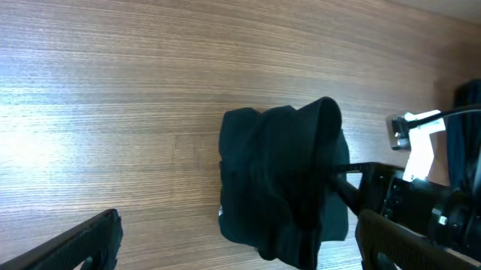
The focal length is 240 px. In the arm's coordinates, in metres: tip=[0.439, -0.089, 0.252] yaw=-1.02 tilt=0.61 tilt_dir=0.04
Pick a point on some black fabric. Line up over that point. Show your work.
Black fabric: at (282, 145)
Where the gripper would land: (180, 170)
Gap right in the picture ≈ 0.135 m
Gap up in the picture ≈ 0.037 m
Picture right, in the arm's axes = (cos(yaw), sin(yaw)) = (cos(-1.02), sin(-1.02)) = (0.523, -0.852)
Picture up, in the arm's axes = (-sin(yaw), cos(yaw)) = (0.852, 0.523)
Move = gap right * picture right + gap up * picture up = 0.135 * (0.523, -0.852) + 0.037 * (0.852, 0.523) = (0.102, -0.096) m
Goal = tip + move = (0.439, -0.089) + (0.102, -0.096) = (0.541, -0.185) m
Distance to move = sqrt(0.102^2 + (-0.096)^2) = 0.140 m
Lined up before the move (within 0.02 m)? 0.140 >= 0.02, so no
